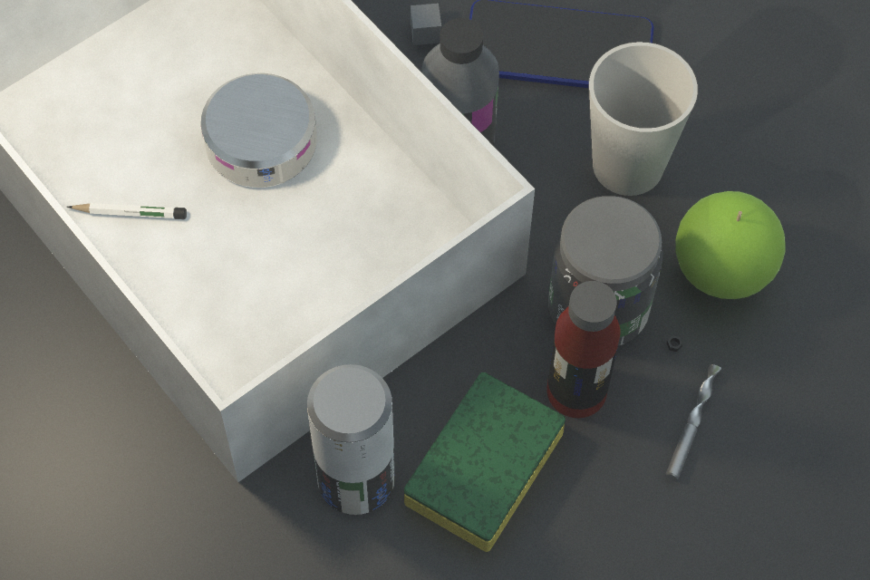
Q: Which sits further from the lens, the cube at column 425, row 24 or the bottle at column 584, row 351?
a. the bottle
b. the cube
A: b
Q: The phone at column 553, row 39 — depth?
a. 2.32 metres
b. 1.38 metres
A: b
Q: How distant is the cup at column 638, row 101 from the bottle at column 584, row 351?
a. 0.07 metres
b. 0.25 metres
c. 0.13 metres
d. 0.03 metres
A: b
Q: What's the as-the-crow-flies distance from the spot at pixel column 382, row 252 to the phone at column 553, row 39?
a. 0.23 metres
b. 0.43 metres
A: a
Q: I'd like to know the distance between the spot at pixel column 611, row 248 and the cube at column 425, row 24.
a. 0.79 metres
b. 0.29 metres
c. 0.17 metres
d. 0.47 metres
A: b
Q: How far is the spot at pixel column 314, row 22 from where the picture was taken?
a. 0.71 metres
b. 2.49 metres
c. 1.33 metres
A: c
